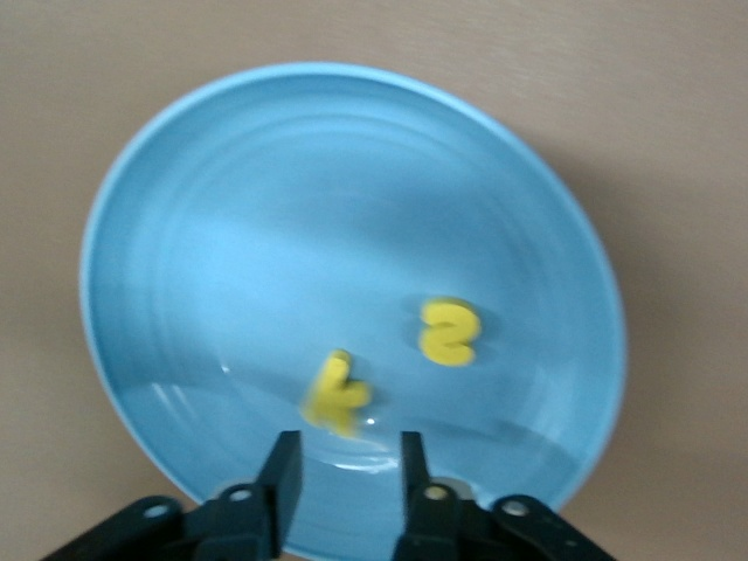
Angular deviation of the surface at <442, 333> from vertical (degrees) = 80
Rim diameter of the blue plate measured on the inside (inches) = 7.0
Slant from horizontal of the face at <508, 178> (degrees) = 33
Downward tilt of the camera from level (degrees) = 68
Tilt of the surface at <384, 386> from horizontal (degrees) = 1
